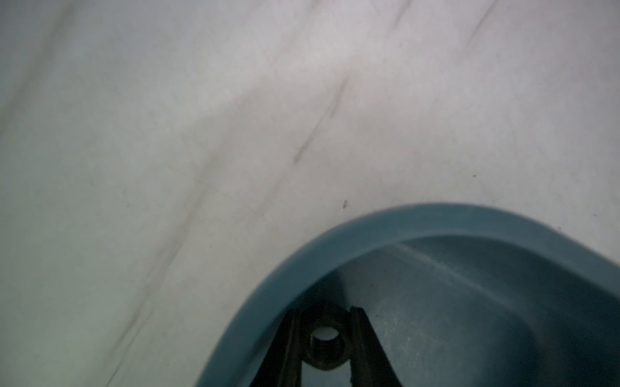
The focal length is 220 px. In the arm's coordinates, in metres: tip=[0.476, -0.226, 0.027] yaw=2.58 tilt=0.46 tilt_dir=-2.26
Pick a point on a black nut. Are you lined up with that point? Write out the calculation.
Black nut: at (325, 353)
Going straight down, the gripper lands at: (320, 317)
Error right in the image: about 0.002 m
Error up in the image: about -0.013 m
Image right, in the arm's axes = (cos(yaw), sin(yaw)) = (cos(2.58), sin(2.58)) = (-0.846, 0.533)
Image up, in the arm's axes = (-sin(yaw), cos(yaw)) = (-0.533, -0.846)
Move = error right * image right + error up * image up = 0.002 * (-0.846, 0.533) + (-0.013) * (-0.533, -0.846) = (0.005, 0.012) m
New position = tip + move = (0.476, -0.226) + (0.005, 0.012) = (0.481, -0.214) m
Distance to move = sqrt(0.005^2 + 0.012^2) = 0.013 m
Lined up (within 0.02 m)? 0.013 < 0.02, so yes
